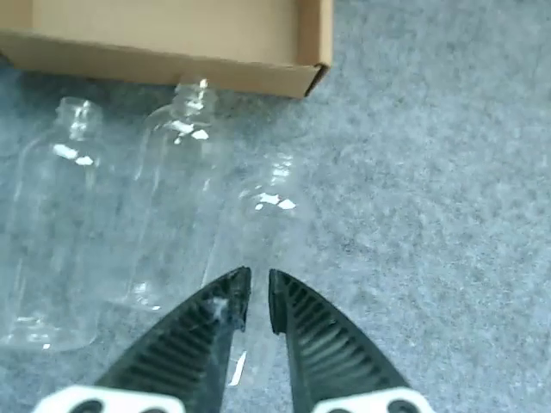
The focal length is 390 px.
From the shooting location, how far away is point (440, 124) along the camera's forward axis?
235 mm

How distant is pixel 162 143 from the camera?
205 mm

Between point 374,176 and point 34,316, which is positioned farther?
point 374,176

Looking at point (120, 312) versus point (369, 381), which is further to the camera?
point (120, 312)

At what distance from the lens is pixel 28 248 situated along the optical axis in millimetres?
188

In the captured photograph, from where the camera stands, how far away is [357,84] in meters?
0.23

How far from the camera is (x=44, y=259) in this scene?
0.19 meters

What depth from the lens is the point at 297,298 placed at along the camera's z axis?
0.11 meters

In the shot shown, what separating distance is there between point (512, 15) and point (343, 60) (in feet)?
0.41

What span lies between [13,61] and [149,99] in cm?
6.4

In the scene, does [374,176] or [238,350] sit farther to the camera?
[374,176]

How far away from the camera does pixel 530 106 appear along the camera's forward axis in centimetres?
24.8

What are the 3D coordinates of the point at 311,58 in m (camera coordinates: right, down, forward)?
(0.013, -0.074, 0.194)

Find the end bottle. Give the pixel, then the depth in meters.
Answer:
(259, 211), 0.210 meters

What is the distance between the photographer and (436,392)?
8.51 inches

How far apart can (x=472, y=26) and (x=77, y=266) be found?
0.27 m

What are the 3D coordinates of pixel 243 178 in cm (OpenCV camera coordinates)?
(-2.3, -1.6, 21.1)

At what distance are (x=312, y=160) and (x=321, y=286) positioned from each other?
0.230 ft
